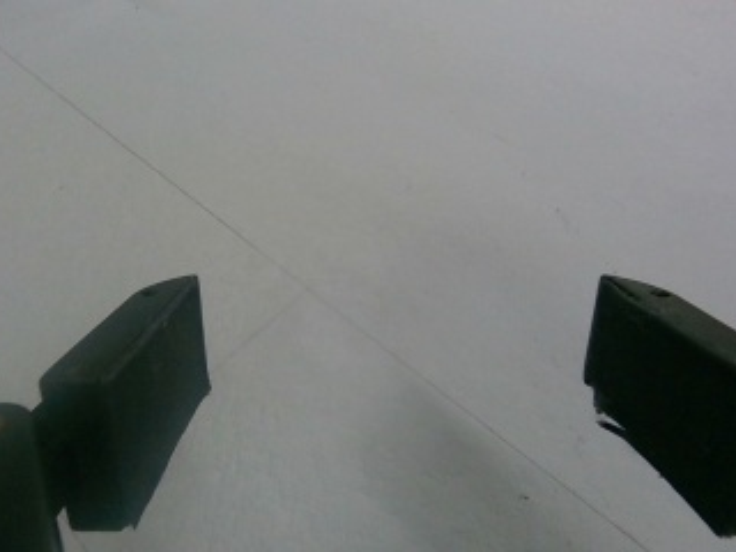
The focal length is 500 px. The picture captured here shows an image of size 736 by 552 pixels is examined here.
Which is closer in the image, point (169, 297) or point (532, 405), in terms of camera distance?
point (169, 297)

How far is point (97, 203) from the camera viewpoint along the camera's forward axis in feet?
0.64

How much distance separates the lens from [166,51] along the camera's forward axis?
262 mm

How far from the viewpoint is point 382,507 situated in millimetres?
129

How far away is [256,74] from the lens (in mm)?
247

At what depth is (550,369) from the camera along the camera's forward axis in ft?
0.50

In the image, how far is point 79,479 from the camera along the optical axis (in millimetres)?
64

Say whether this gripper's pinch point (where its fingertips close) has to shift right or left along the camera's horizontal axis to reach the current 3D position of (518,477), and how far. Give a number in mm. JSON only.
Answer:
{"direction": "right", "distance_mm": 35}

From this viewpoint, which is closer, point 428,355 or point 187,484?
point 187,484

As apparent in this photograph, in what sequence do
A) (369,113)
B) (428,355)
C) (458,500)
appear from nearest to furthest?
(458,500) < (428,355) < (369,113)

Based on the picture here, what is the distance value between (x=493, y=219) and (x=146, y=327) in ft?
0.47

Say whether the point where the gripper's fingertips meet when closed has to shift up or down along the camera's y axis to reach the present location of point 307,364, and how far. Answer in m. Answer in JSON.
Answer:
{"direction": "down", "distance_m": 0.021}

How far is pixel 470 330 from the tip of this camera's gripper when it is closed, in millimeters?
56

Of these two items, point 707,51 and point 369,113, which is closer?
point 369,113

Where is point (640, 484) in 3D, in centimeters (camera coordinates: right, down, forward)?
(7.1, 5.4, 13.2)

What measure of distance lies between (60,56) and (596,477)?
0.31 metres

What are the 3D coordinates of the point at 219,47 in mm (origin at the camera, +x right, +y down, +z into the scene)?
(-79, -122, 263)

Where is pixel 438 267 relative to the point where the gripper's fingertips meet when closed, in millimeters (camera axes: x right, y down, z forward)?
(19, -9, 63)

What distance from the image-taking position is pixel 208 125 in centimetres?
22.3

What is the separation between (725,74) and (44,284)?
0.31m

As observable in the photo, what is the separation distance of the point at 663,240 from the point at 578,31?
147 mm

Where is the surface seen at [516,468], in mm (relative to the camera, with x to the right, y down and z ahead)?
(40, 51, 135)

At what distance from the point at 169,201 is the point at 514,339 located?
0.455ft

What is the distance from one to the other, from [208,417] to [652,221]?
0.554 feet

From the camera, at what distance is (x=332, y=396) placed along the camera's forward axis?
0.481 feet

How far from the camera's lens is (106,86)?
0.24m

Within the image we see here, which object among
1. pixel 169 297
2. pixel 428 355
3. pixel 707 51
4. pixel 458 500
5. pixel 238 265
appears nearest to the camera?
pixel 169 297
